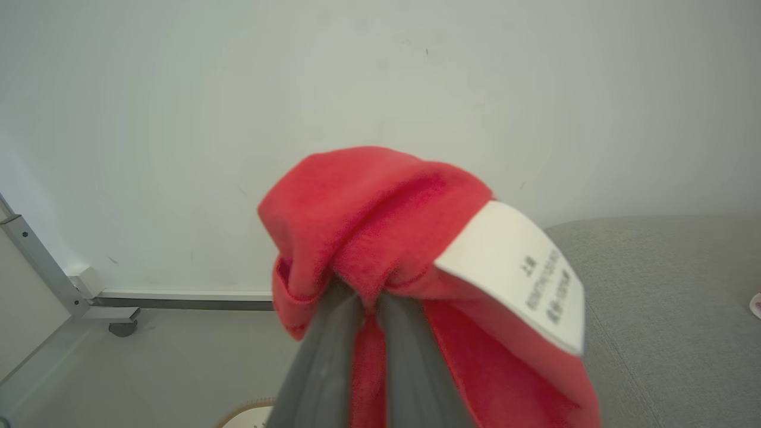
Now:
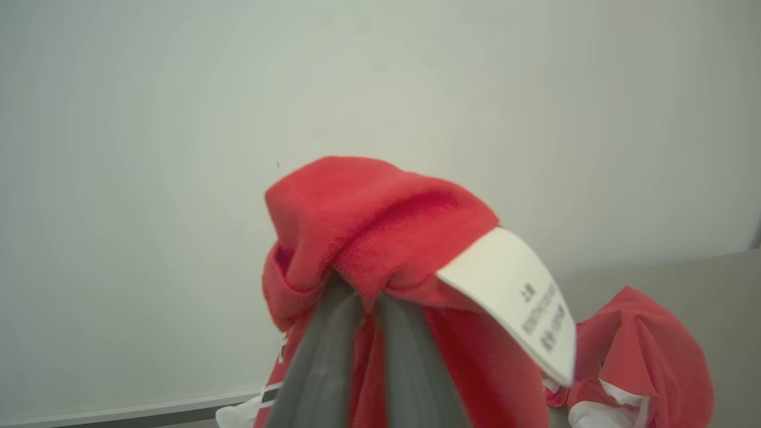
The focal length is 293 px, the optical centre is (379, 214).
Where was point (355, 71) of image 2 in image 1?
out of view
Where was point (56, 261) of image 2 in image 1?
[229, 197]
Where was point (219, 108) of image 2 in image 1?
[375, 40]
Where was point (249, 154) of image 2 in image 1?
[401, 91]
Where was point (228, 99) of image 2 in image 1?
[385, 29]
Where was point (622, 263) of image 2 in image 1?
out of view
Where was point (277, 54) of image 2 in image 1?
out of view
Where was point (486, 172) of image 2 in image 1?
[688, 107]
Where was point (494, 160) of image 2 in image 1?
[701, 91]
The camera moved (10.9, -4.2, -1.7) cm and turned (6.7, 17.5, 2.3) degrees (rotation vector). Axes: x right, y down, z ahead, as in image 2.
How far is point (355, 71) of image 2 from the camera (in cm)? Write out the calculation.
Same point in image 1: out of view, so can't triangulate
Depth by eye ~ 49.5 cm
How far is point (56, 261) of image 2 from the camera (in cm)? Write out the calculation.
Same point in image 1: (229, 197)
Lens distortion: too large to triangulate
Depth by eye ~ 52.1 cm
